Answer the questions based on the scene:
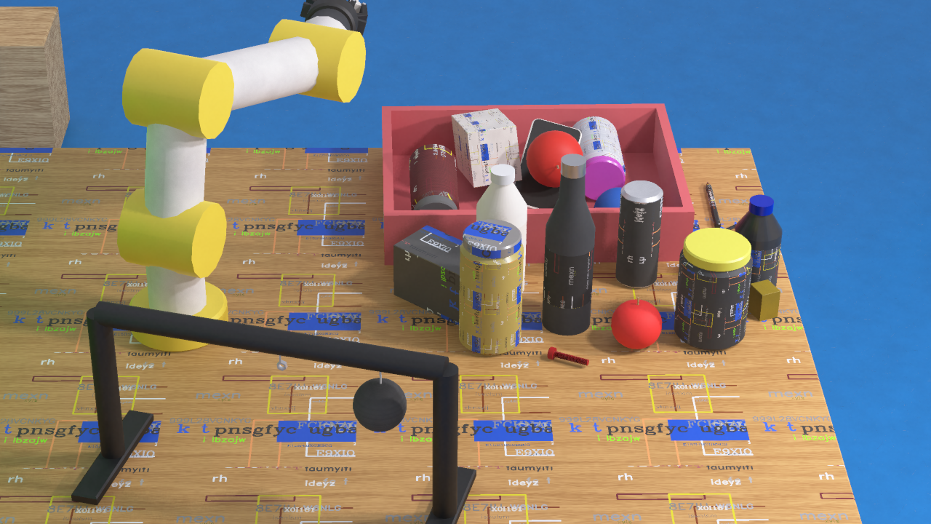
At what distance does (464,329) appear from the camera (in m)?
2.372

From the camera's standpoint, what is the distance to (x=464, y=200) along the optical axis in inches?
105.77

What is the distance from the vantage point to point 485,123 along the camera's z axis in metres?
2.664

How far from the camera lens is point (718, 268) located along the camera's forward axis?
91.66 inches

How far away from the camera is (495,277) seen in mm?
2312

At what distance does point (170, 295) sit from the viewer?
236.0cm

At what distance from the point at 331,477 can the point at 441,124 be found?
2.436 feet

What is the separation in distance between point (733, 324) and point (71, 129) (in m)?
2.254

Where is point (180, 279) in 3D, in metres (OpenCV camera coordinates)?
(-0.342, 0.020, 2.349)

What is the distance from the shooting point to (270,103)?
4.372 metres

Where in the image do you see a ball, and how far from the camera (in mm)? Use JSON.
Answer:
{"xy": [380, 405], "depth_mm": 2030}

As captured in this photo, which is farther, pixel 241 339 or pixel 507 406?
pixel 507 406

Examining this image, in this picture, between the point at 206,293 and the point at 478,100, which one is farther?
the point at 478,100

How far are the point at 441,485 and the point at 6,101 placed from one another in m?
2.258

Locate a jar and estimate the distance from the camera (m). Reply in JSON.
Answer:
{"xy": [433, 178], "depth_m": 2.556}

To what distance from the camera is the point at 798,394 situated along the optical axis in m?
2.319

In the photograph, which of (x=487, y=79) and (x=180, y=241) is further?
(x=487, y=79)

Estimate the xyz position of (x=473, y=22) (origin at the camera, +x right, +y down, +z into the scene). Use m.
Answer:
(0.020, -0.579, 4.742)

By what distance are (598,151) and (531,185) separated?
0.104 m
